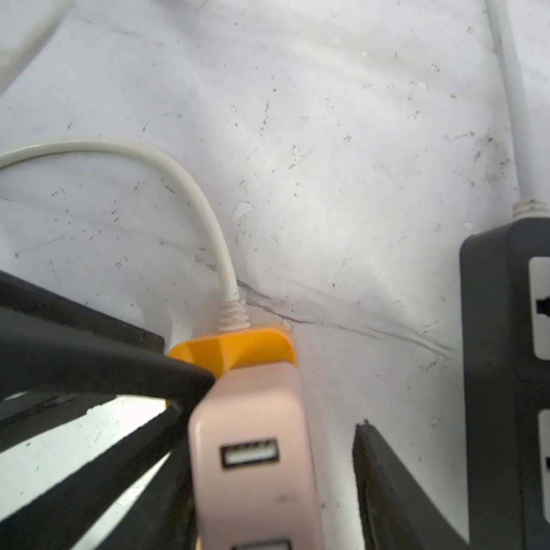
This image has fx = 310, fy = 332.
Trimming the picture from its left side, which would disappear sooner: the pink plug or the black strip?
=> the pink plug
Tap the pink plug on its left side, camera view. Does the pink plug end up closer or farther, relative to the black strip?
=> closer
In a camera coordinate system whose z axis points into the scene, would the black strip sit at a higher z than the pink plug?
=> yes
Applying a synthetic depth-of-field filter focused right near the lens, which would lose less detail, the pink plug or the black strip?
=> the pink plug
